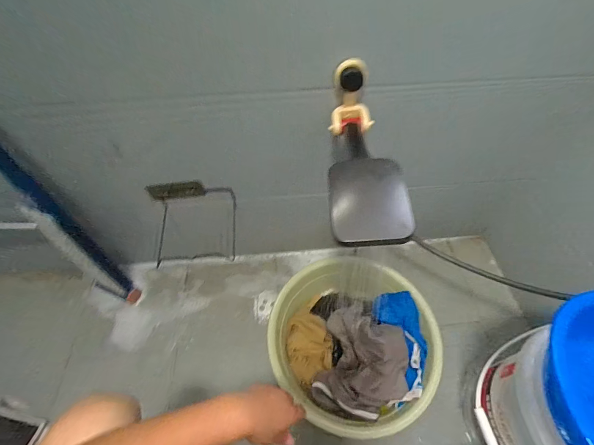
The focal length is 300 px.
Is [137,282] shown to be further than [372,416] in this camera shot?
Yes

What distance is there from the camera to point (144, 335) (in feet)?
2.714

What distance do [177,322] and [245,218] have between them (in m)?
0.382

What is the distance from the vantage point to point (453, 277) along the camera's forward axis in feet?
3.098

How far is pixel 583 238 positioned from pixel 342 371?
2.042 feet

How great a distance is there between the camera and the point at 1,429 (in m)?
0.703

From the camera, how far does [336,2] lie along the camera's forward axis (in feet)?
2.345

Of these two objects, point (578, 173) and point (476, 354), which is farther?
point (476, 354)

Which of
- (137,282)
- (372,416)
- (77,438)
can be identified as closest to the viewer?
(77,438)

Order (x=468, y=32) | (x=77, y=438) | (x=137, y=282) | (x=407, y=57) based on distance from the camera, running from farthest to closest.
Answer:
(x=137, y=282) → (x=407, y=57) → (x=468, y=32) → (x=77, y=438)

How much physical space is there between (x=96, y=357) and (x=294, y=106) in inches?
31.28

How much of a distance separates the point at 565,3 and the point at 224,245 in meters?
0.877

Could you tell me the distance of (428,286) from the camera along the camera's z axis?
975 mm

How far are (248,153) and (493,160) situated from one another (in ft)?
2.093

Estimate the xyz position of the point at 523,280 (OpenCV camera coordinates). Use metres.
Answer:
(0.652, 0.168, 0.869)

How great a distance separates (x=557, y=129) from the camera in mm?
672

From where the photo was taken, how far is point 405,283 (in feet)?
2.529

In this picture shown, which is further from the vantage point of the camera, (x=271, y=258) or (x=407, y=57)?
(x=271, y=258)

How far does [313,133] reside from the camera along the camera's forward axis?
0.788 meters

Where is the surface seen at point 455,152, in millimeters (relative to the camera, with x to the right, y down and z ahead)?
(445, -198, 845)

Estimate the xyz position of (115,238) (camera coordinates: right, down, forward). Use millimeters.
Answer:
(-494, 44, 818)

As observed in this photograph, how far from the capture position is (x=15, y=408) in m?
0.706

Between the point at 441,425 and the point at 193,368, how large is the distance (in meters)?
0.637
